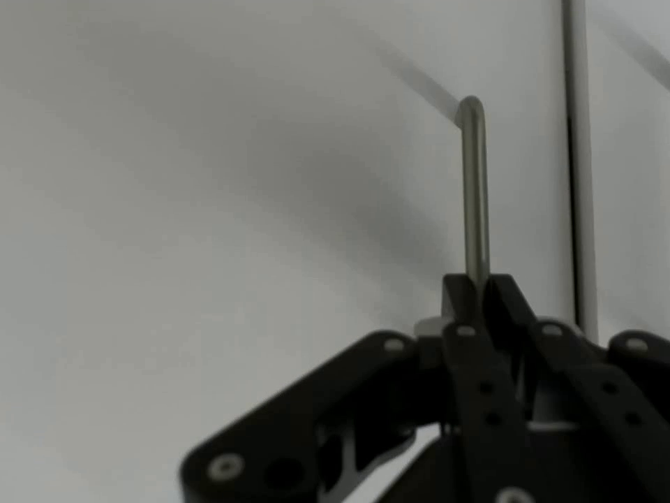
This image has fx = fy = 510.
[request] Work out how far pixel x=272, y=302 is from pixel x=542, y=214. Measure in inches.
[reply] 4.4 inches
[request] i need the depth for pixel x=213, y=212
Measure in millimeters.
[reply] Estimated at 210 millimeters.
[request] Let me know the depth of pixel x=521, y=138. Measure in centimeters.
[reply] Close to 19.5 centimeters.
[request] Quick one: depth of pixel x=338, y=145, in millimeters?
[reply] About 206 millimeters from the camera.
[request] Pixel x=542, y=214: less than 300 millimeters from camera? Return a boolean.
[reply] true
